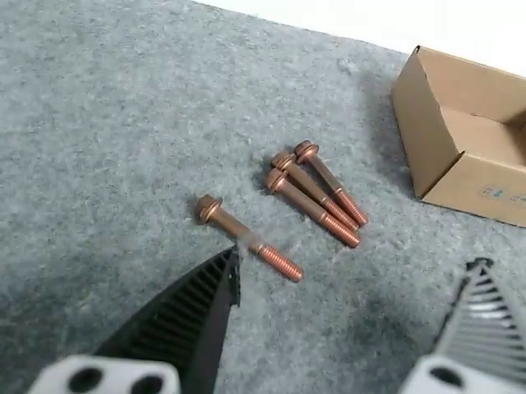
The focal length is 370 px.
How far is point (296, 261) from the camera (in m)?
0.226
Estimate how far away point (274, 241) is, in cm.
23.2
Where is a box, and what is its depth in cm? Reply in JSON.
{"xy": [461, 108], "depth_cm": 39.2}
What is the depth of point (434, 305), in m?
0.230
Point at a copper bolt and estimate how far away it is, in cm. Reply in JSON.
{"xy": [306, 151], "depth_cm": 27.5}
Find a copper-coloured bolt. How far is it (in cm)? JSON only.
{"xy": [209, 209], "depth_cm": 22.2}
